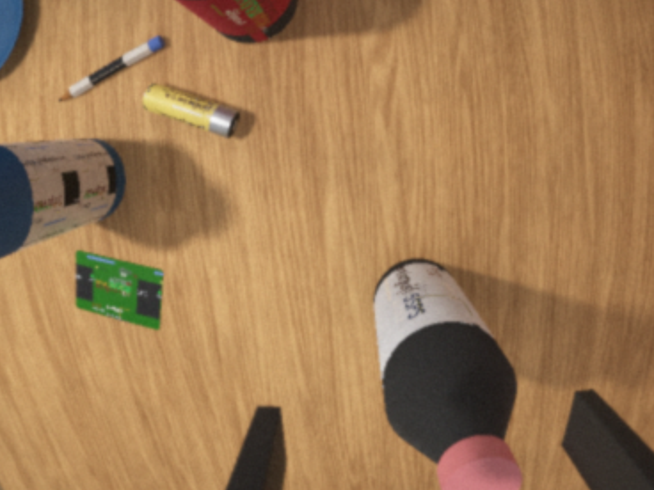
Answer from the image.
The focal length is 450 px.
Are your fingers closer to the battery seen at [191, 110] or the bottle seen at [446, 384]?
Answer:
the bottle
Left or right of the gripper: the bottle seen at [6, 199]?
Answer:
left
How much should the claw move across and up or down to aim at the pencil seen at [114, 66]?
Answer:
left: 7.7 in / up: 5.4 in
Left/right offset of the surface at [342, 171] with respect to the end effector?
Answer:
left: 0.9 in
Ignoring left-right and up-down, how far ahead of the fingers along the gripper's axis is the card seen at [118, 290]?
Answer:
approximately 9.1 in
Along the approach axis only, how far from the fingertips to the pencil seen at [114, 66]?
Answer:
approximately 8.8 in
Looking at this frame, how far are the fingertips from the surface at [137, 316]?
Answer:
approximately 12.2 in
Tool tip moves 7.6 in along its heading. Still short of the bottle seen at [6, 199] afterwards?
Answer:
no
